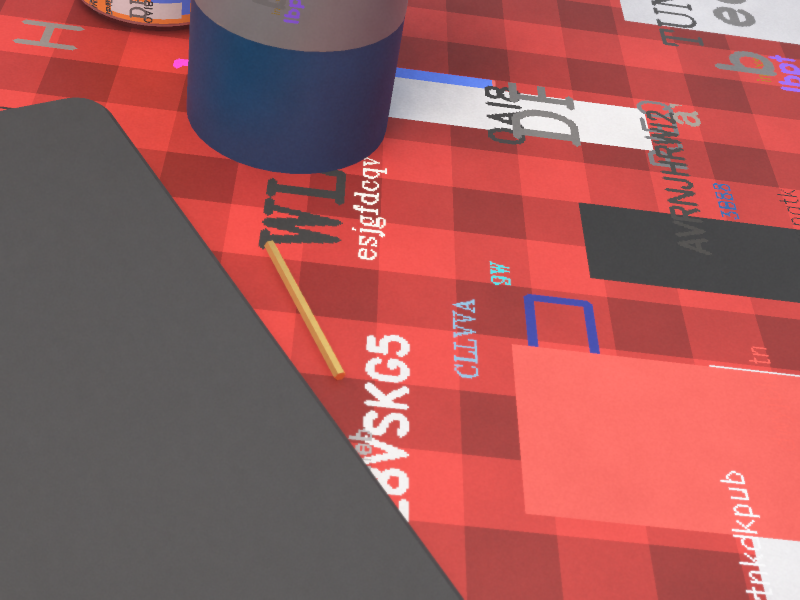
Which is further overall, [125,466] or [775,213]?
[775,213]

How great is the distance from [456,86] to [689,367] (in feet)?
0.434

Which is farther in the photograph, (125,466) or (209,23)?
(209,23)

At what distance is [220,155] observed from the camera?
14.26 inches

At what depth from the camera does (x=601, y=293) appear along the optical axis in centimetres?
34.1

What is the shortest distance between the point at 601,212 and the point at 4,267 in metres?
0.167

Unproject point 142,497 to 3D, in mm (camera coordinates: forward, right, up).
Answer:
(253, -51, -39)

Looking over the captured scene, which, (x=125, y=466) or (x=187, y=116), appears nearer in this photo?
(x=125, y=466)

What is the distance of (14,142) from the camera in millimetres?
333

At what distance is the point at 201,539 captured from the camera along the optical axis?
9.76 inches

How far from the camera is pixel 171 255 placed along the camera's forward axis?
30.9 cm

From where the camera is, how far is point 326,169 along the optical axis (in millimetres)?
363

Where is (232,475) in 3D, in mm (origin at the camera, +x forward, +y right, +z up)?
(261, -34, -36)

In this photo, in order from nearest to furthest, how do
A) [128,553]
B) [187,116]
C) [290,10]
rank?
1. [128,553]
2. [290,10]
3. [187,116]

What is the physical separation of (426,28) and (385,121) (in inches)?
2.84

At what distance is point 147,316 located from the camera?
292 mm

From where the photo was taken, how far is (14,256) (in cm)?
30.0

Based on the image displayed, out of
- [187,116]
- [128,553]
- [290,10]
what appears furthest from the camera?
[187,116]

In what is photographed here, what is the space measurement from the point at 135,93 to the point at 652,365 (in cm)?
17.2

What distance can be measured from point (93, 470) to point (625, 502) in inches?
4.61

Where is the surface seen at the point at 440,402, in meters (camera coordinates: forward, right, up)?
(0.302, 0.010, -0.024)

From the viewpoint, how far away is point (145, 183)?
328 millimetres

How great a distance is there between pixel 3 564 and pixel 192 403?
0.054 meters
